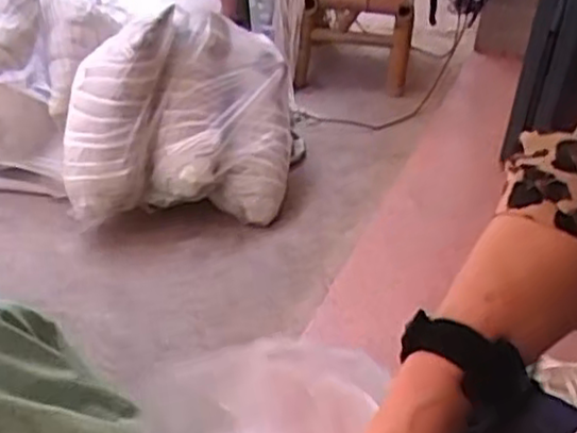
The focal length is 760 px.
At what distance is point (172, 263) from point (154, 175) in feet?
0.547

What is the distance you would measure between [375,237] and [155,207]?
16.08 inches

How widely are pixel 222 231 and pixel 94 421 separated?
64.2cm

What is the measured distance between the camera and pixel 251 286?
1280 mm

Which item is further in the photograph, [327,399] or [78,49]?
[78,49]

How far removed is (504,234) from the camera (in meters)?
0.393

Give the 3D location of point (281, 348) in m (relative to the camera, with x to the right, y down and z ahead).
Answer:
(-0.005, 0.081, 0.468)

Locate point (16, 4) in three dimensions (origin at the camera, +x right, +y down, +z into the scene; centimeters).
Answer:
(-54.4, -42.2, 152.5)

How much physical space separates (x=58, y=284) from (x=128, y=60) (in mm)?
411

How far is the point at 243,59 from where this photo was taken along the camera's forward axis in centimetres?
156.0

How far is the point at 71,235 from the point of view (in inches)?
54.04

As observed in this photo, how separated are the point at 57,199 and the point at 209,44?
1.431 ft

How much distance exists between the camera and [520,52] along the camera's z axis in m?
2.066

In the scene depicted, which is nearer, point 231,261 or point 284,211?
point 231,261

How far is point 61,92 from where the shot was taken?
1.511 metres

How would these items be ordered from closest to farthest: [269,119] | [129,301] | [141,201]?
1. [129,301]
2. [141,201]
3. [269,119]

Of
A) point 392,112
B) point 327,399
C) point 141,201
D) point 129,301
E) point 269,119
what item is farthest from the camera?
point 392,112

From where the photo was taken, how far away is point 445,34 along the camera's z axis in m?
2.411

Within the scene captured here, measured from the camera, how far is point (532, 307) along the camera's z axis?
1.229ft

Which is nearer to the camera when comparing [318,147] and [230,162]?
[230,162]

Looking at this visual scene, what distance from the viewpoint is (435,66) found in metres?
2.083

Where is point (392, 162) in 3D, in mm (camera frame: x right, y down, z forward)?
(229, -119, 1693)

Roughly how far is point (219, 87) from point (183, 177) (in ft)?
0.712
